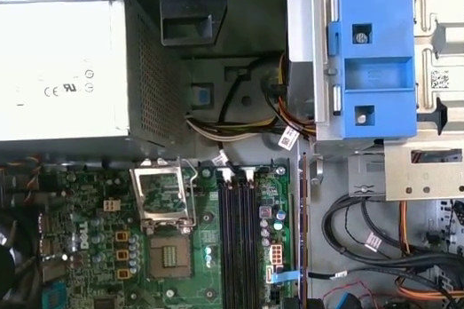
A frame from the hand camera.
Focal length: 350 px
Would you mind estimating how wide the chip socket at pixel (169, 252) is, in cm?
3.9
